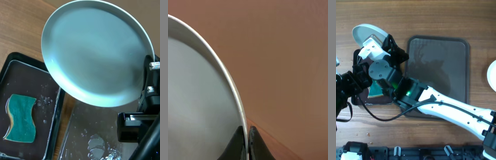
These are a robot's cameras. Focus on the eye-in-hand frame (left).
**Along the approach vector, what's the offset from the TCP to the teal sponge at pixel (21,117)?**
About 214 mm along the axis.

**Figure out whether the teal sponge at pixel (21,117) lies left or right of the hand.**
Left, as far as I can tell.

